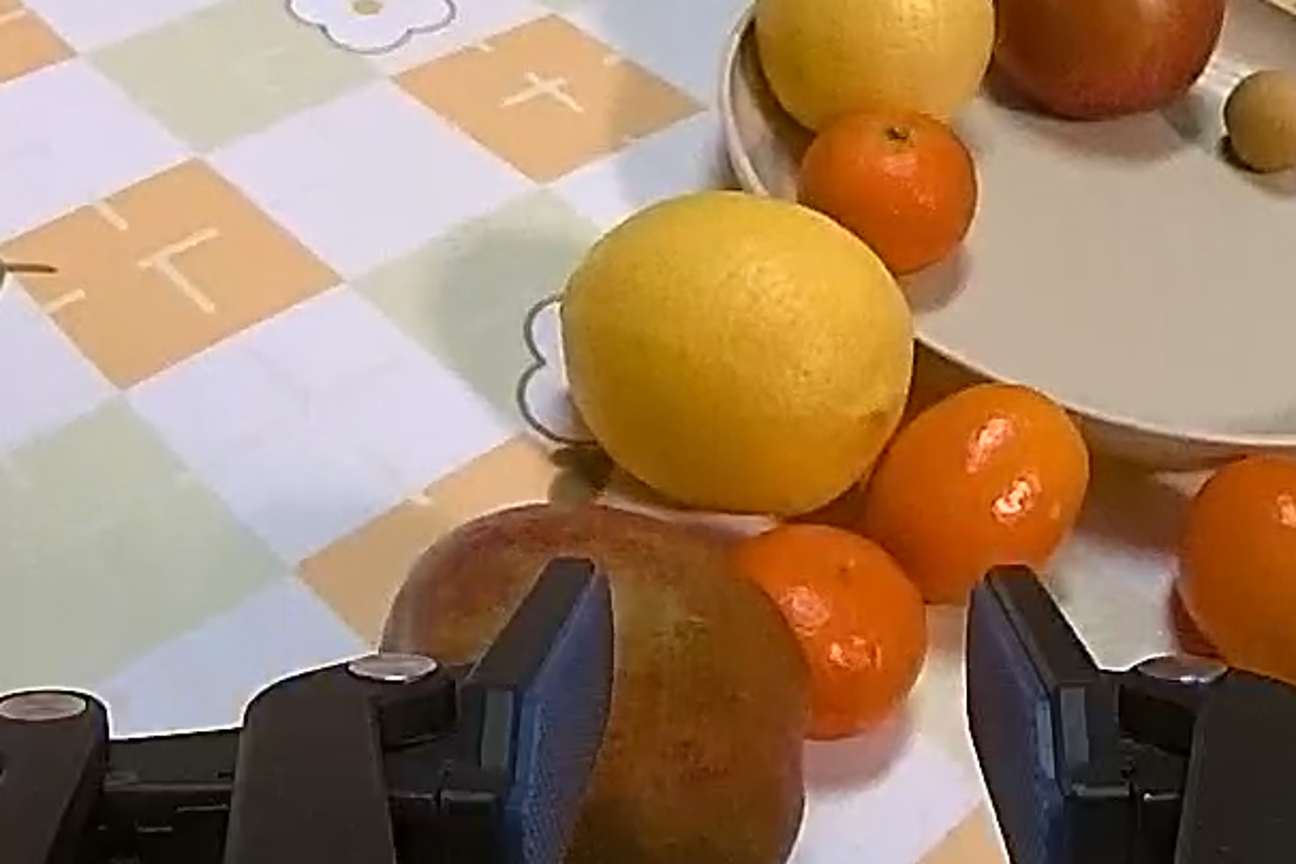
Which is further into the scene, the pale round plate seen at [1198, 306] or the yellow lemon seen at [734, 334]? The farther one is the pale round plate.
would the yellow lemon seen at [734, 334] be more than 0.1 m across nope
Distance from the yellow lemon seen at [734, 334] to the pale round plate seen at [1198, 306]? Around 0.141 m, point to point.
